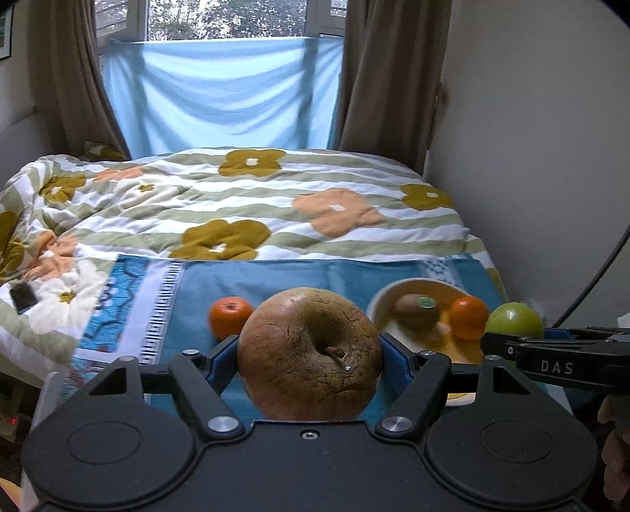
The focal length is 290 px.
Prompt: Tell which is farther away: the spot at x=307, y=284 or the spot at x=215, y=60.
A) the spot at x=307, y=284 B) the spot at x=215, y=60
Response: B

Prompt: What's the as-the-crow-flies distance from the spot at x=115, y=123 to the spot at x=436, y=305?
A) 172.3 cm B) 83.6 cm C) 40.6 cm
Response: A

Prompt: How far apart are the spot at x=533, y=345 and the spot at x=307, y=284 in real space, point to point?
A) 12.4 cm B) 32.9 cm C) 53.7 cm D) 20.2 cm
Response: B

